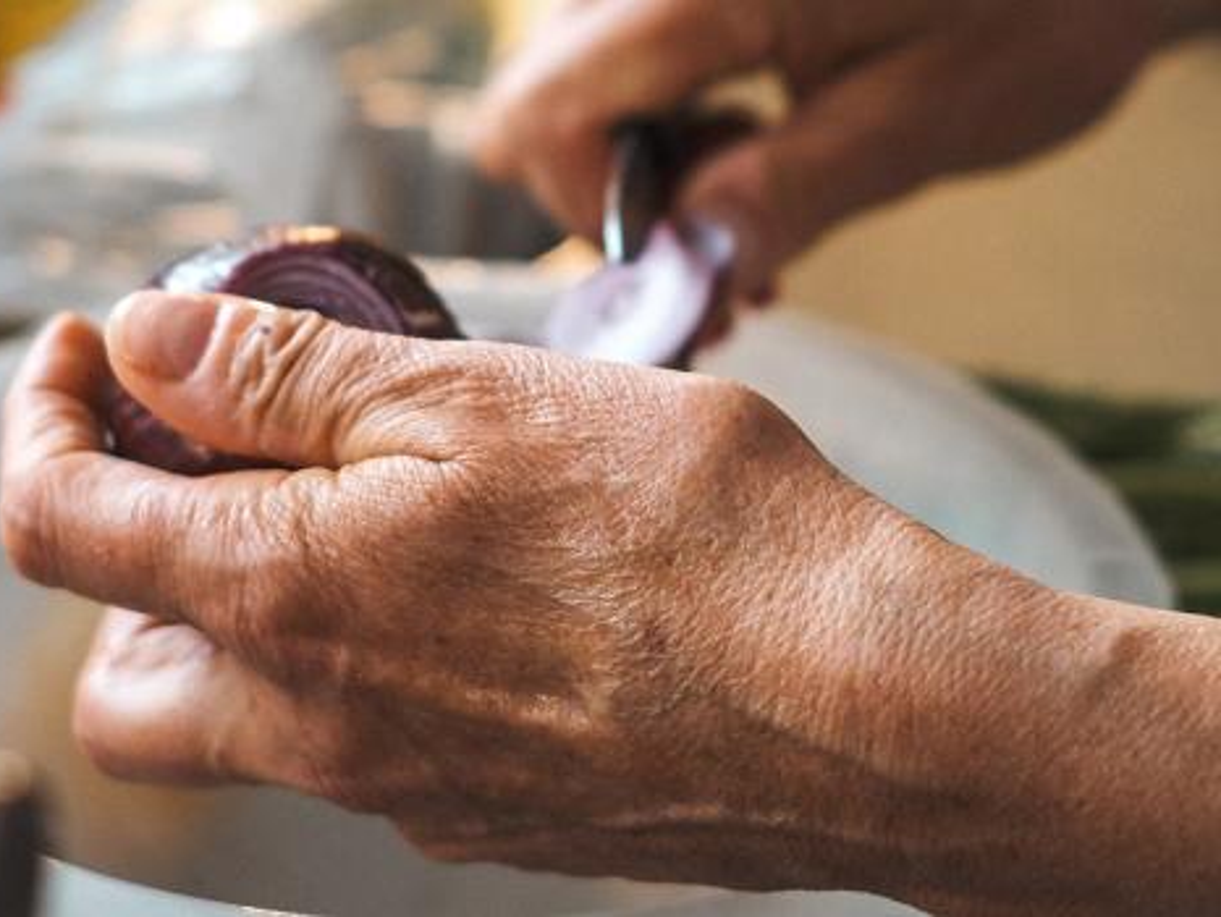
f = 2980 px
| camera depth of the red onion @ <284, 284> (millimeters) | 430 |
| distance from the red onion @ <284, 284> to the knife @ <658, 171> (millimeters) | 139 |
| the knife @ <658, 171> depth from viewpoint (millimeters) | 552 |
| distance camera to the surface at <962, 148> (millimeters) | 586 |
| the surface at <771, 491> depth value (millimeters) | 380 |
